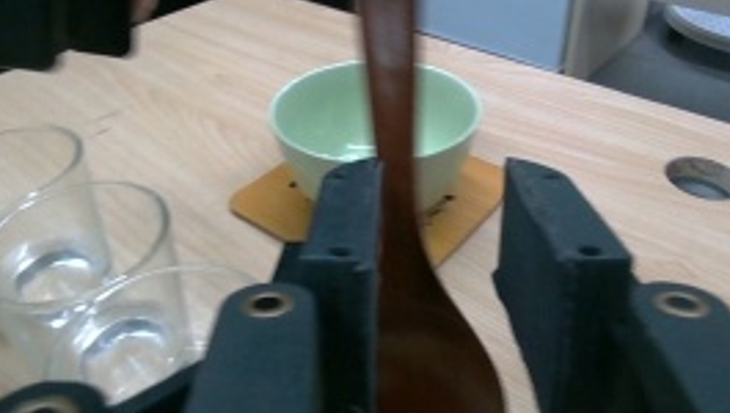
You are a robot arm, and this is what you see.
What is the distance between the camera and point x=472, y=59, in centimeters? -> 54.2 cm.
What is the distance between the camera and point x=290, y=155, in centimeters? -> 32.2 cm.
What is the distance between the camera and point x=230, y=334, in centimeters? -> 6.6 cm.
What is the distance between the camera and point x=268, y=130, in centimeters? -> 45.7 cm.
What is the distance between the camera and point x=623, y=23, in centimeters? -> 180.6 cm.
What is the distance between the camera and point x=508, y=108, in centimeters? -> 47.2 cm.
